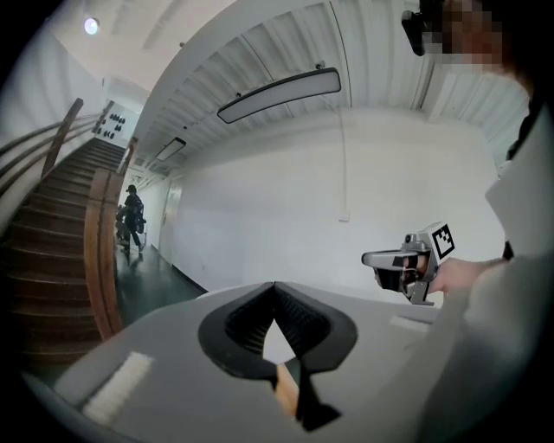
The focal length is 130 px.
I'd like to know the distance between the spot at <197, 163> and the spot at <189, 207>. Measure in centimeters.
Roughly 94.5cm

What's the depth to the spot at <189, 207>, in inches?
Roughly 90.0in

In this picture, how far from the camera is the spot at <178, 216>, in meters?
Roughly 2.467m

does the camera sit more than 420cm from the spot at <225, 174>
No

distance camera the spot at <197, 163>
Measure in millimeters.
Roughly 2411mm

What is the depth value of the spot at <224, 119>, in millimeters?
Roughly 1199mm

